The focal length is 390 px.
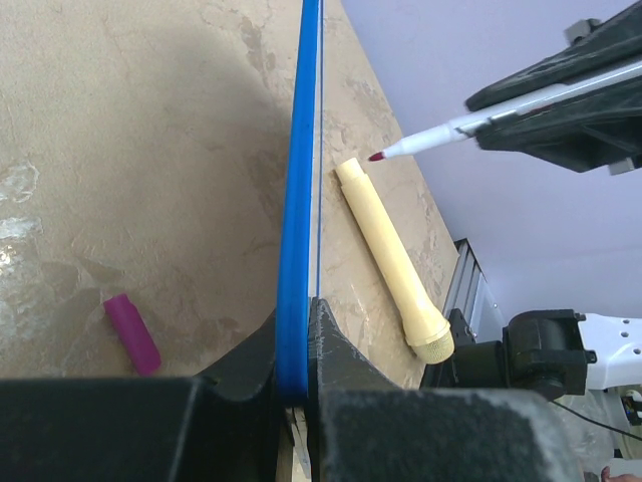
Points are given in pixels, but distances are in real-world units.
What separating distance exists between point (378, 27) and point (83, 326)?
604 mm

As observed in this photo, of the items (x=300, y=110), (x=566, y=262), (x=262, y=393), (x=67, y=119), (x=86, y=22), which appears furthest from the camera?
(x=566, y=262)

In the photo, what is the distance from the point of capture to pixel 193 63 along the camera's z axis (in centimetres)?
29.0

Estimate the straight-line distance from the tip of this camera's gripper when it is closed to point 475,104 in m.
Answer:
0.11

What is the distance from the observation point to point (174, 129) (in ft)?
0.84

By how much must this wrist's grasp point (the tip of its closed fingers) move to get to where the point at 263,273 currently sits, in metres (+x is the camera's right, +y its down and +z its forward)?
(-0.038, -0.003, 0.136)

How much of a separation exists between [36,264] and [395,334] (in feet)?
1.07

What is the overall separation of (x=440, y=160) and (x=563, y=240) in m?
0.24

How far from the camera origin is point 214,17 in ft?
1.07

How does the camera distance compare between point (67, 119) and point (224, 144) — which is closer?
point (67, 119)

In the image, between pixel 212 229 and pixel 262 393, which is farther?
pixel 212 229

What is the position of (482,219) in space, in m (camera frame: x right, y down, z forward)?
(0.271, -0.043, 0.683)

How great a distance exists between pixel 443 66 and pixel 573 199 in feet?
0.96

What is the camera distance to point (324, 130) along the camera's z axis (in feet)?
1.39

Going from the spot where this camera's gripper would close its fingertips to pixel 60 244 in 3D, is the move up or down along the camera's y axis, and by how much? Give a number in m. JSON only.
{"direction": "up", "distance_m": 0.024}

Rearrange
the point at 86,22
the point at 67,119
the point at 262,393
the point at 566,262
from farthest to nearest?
the point at 566,262 → the point at 86,22 → the point at 67,119 → the point at 262,393

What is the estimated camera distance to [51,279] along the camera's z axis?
0.577 ft

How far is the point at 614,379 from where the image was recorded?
1.221 ft

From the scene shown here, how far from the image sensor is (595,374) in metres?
0.38

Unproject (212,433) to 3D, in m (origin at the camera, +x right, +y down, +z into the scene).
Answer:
(-0.011, 0.018, 0.038)

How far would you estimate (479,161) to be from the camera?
2.103 ft

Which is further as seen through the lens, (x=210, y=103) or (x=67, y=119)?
(x=210, y=103)

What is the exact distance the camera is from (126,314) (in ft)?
0.62

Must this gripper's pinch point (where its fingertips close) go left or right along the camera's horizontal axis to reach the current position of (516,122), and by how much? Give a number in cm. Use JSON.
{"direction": "right", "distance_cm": 8.3}

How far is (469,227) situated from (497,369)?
1.059 feet

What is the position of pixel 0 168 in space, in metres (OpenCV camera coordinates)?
(-0.146, -0.034, 0.173)

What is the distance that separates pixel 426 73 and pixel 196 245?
0.52m
